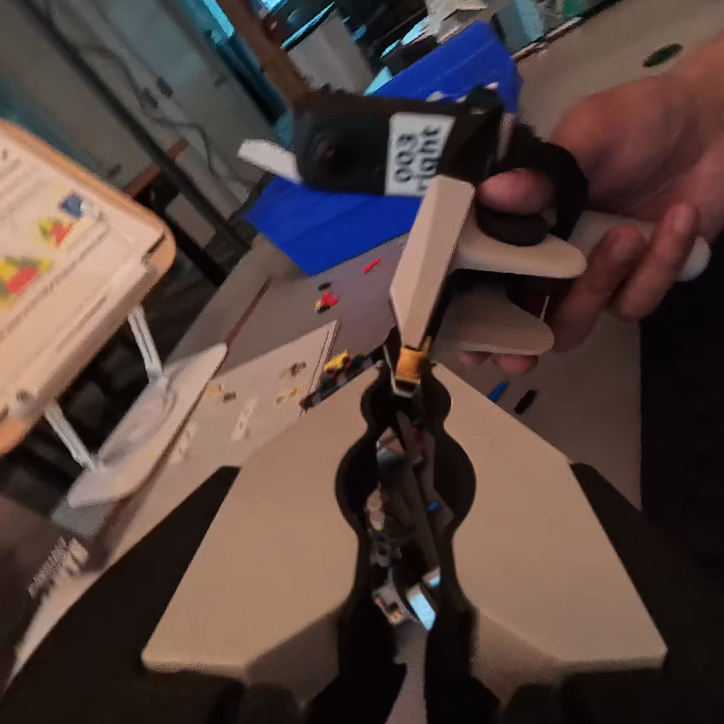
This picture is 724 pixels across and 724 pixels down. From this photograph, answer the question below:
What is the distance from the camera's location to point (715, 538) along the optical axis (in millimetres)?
168

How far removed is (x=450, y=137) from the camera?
18.9 centimetres

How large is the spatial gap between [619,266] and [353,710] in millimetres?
226

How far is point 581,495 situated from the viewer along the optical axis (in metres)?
0.08

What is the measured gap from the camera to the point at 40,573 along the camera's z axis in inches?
17.43

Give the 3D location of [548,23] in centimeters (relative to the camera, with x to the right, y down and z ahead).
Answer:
(29.4, -50.9, 83.2)

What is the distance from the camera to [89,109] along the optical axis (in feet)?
15.36

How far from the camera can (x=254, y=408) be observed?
0.51m

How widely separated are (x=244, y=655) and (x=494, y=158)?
191 millimetres

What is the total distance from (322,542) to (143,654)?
0.03 m

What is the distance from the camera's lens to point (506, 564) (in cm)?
7.1

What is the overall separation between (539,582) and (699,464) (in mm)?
165

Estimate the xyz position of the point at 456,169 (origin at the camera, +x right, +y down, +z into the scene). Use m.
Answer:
(0.034, -0.064, 0.183)

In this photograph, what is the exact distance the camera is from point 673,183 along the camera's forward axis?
231 mm

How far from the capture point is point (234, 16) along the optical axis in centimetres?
422.0

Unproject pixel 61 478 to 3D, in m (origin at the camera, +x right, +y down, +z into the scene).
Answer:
(-1.055, 0.436, 1.959)
